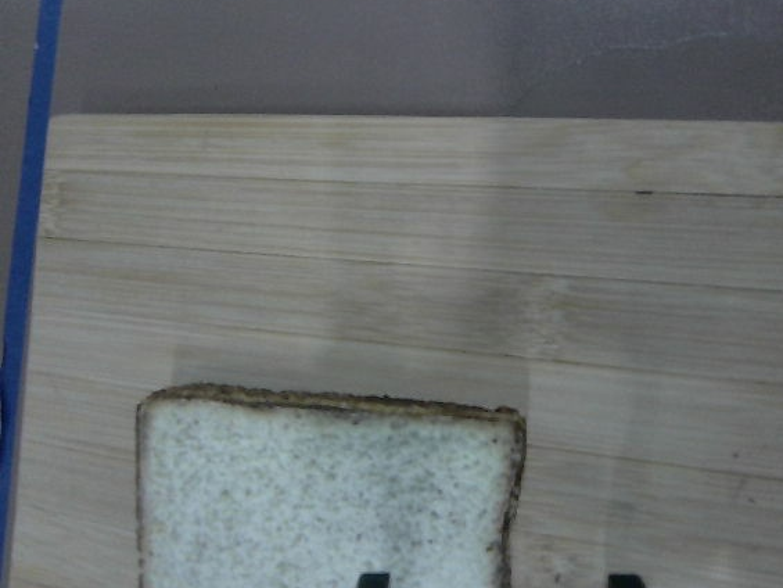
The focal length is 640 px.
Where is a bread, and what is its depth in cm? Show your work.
Pixel: (275, 491)
Edges: (139, 486), (518, 486)
Span in the image = 518 − 139 = 379 px
Actual span ≈ 10.4 cm
Distance = focal length × actual span ÷ span in the image = 640 × 10.4 ÷ 379 = 17.6 cm
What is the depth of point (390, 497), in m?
0.163
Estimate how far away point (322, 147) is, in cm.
18.7
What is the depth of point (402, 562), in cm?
16.2
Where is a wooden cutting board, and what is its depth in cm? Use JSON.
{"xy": [660, 287], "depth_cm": 16.1}
